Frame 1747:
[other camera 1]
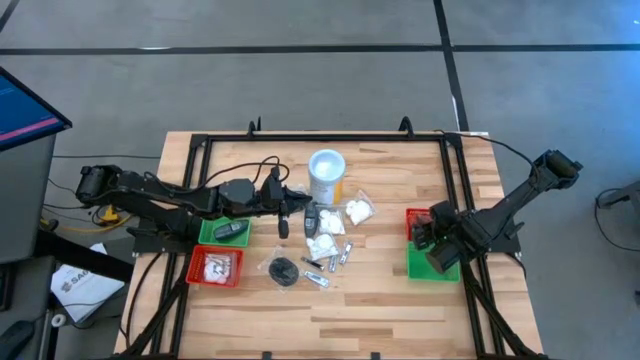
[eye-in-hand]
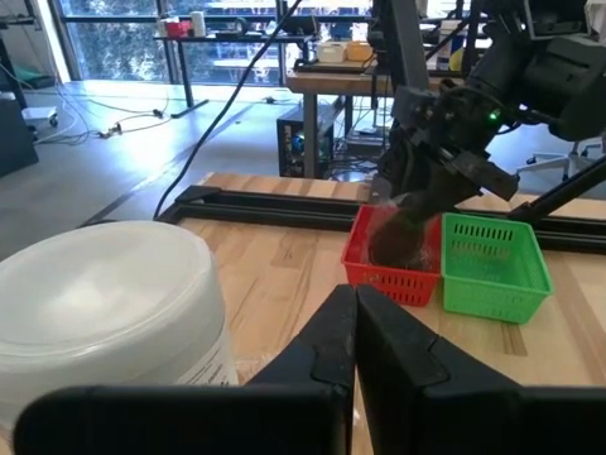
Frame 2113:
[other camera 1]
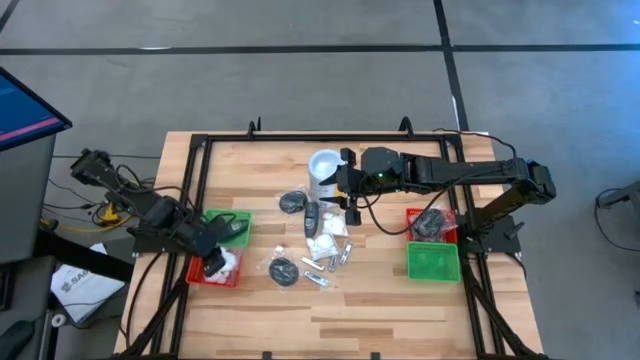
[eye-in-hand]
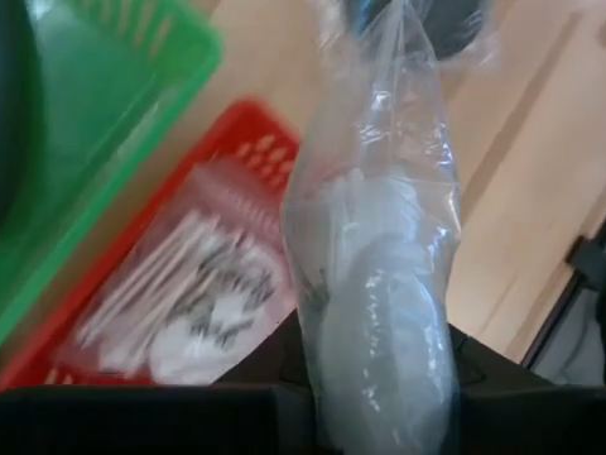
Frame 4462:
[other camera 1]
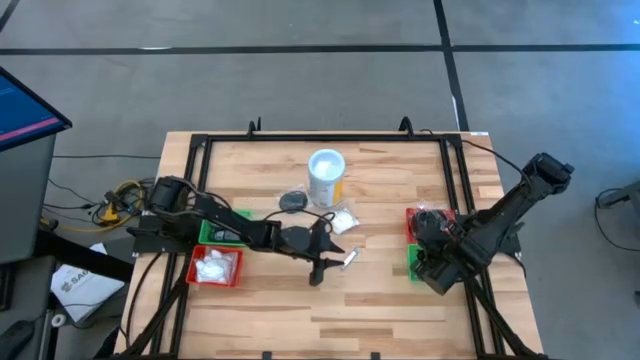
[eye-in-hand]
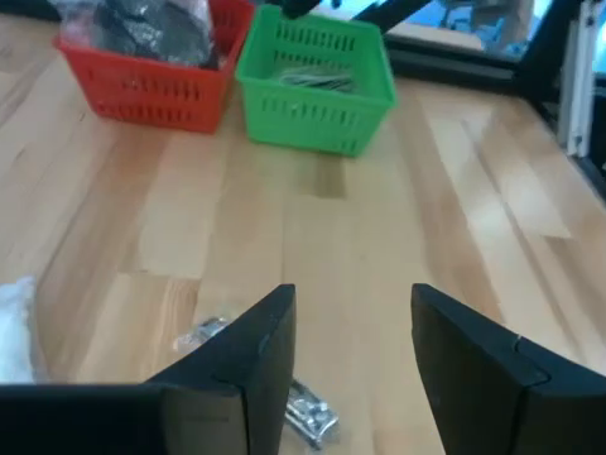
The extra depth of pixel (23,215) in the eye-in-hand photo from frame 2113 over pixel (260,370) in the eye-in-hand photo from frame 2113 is 0.11 m.
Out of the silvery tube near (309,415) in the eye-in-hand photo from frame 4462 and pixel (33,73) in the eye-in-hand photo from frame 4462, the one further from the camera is pixel (33,73) in the eye-in-hand photo from frame 4462.
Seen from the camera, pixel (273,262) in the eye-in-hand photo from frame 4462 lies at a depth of 0.24 m.
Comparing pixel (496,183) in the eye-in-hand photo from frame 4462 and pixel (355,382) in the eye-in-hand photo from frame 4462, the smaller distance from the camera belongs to pixel (355,382) in the eye-in-hand photo from frame 4462.
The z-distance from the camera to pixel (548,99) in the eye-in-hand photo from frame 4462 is 0.45 m.
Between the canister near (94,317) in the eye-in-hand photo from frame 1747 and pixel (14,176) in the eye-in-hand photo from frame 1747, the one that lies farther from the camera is pixel (14,176) in the eye-in-hand photo from frame 1747.
